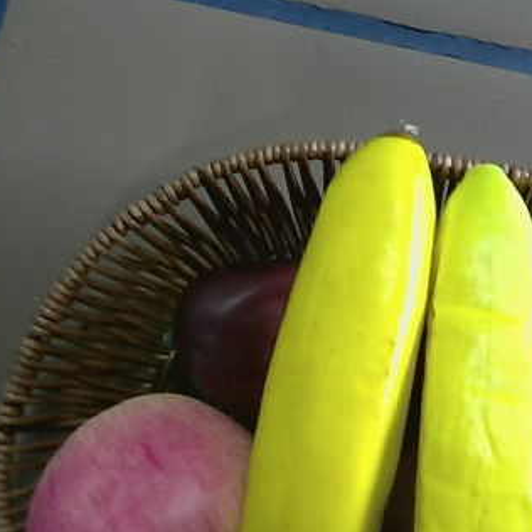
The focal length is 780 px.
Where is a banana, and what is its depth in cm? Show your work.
Location: (340, 374)
Edge pixels: (270, 365), (409, 392)
Apparent size = sqrt((409 - 270)^2 + (392 - 365)^2) = 142 px
Actual size: about 4.0 cm
Depth = focal length * actual size / apparent size = 780 * 4.0 / 142 = 22.0 cm
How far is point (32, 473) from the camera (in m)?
0.28
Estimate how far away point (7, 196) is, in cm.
31.9
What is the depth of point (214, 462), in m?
0.24
